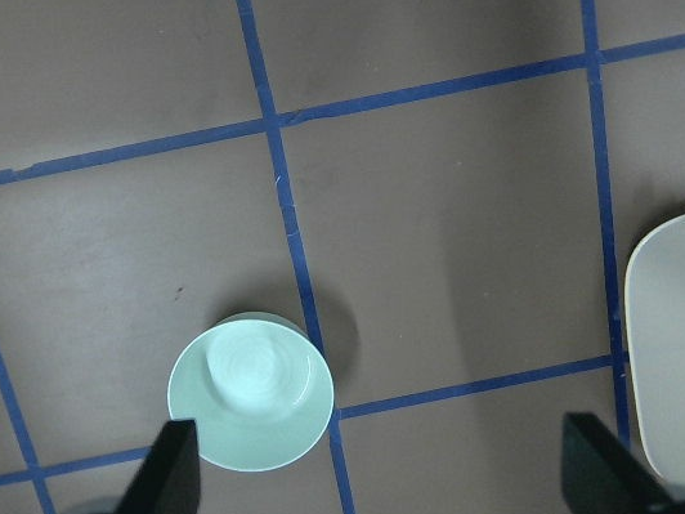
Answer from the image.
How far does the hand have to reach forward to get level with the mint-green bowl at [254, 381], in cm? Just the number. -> 30.1
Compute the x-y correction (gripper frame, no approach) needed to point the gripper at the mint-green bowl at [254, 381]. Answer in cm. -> left 7.4, down 10.8
